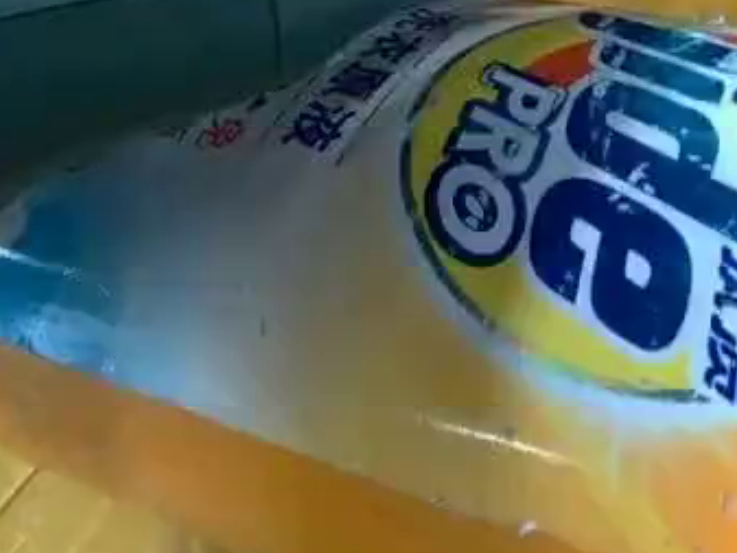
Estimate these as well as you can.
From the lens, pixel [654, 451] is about 96 millimetres away.
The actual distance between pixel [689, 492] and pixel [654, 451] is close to 5 millimetres.
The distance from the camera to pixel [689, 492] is 94 millimetres.
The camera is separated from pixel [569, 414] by 100 millimetres.
